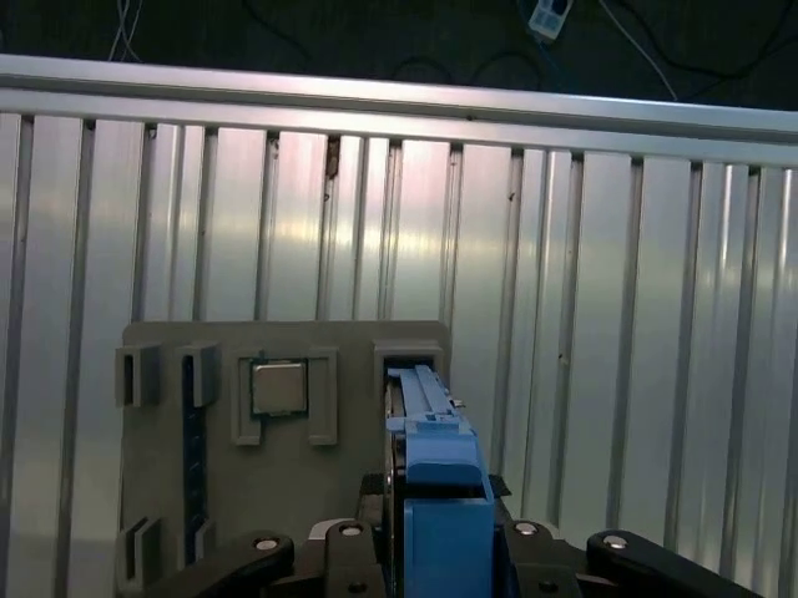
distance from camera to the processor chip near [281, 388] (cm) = 30.3
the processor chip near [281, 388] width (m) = 0.032
